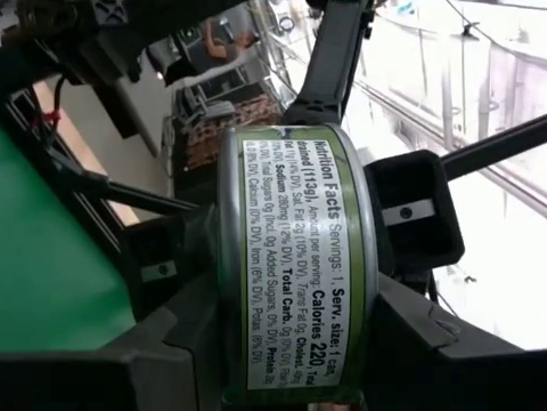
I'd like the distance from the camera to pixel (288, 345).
The depth is 7.9 centimetres.
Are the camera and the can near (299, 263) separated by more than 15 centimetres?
No
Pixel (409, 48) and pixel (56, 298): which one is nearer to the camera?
Looks like pixel (56, 298).
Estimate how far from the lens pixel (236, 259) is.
I'd say 7.7 centimetres.
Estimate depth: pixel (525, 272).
I'd say 343.4 centimetres.
